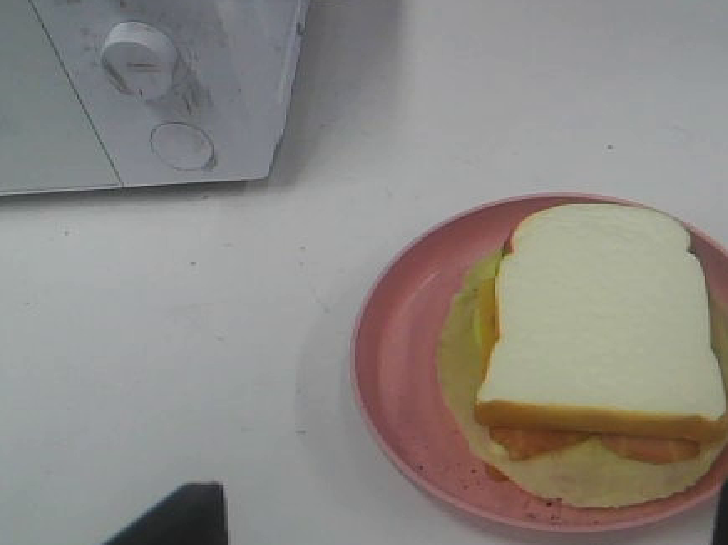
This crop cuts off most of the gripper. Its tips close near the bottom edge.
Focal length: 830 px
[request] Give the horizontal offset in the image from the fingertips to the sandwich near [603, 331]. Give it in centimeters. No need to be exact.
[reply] Right: 7 cm
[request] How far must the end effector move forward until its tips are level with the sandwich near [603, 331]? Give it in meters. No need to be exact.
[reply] 0.26 m
